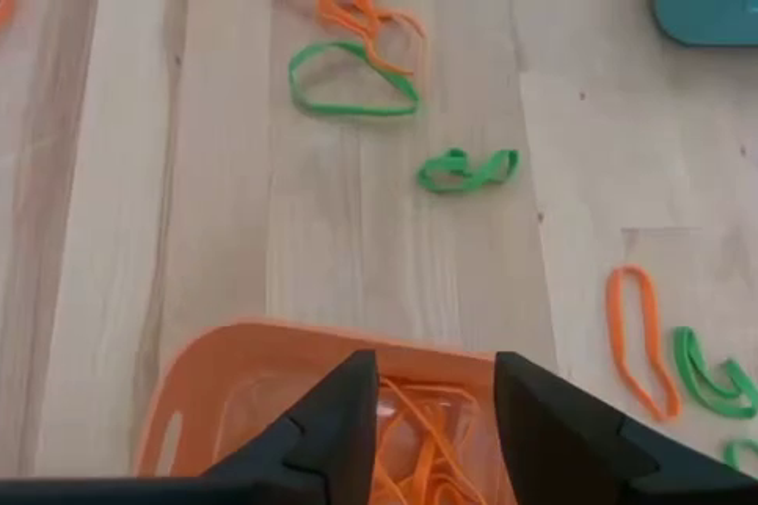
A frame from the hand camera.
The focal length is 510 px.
In this image, how far are the gripper's fingertips from the teal basket at (749, 25)? Tell me briefly.
Distance from the claw tips to the teal basket at (749, 25) is estimated at 31.5 cm.

whats the distance gripper tips -> the orange basket at (250, 367)
Tell me briefly.
The orange basket at (250, 367) lies roughly 13.5 cm from the fingertips.

